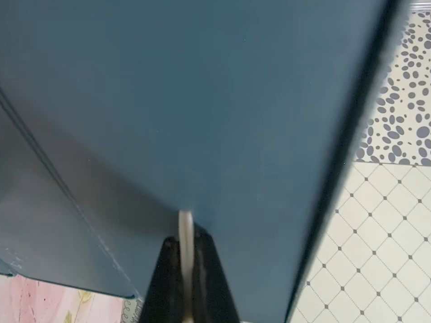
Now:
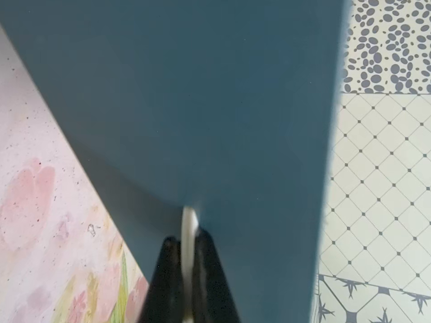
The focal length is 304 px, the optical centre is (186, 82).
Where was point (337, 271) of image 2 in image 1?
out of view
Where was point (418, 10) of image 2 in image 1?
hidden
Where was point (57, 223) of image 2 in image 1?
out of view
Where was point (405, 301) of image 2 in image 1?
out of view
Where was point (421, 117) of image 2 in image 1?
[384, 189]
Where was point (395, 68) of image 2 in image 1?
hidden
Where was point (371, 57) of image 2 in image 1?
hidden
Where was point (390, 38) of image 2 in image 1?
hidden
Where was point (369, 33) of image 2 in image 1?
hidden
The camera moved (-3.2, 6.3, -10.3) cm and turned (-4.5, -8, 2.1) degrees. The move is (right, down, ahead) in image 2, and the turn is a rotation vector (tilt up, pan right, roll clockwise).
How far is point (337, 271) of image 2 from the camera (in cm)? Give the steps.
Same point in image 1: out of view, so can't triangulate
Depth ≈ 59.8 cm
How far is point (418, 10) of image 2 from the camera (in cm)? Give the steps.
Same point in image 1: hidden, so can't triangulate
Depth ≈ 68.9 cm
